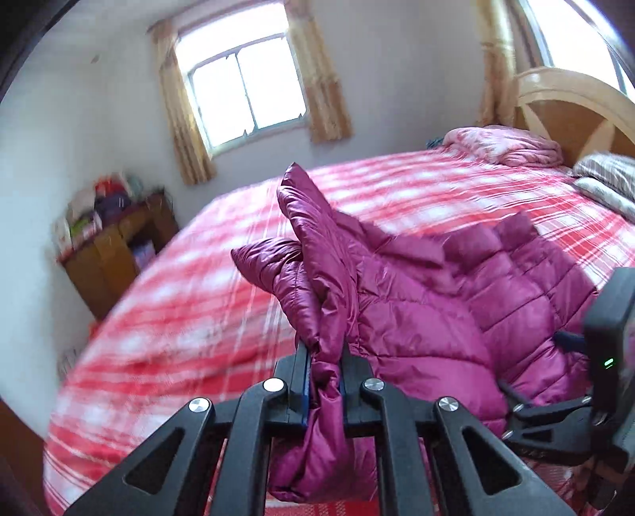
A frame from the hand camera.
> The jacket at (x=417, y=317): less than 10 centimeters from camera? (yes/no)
No.
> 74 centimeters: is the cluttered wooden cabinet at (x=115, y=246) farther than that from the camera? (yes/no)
Yes.
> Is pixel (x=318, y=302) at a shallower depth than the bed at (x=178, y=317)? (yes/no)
Yes.
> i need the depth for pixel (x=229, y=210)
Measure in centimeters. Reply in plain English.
Pixel (x=229, y=210) is at a depth of 91 centimeters.
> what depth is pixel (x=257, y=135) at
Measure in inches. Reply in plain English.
From the lens, pixel (x=257, y=135) is about 68 inches away.
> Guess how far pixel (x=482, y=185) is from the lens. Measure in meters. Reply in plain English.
From where the picture was taken, pixel (x=482, y=185) is about 0.55 meters away.
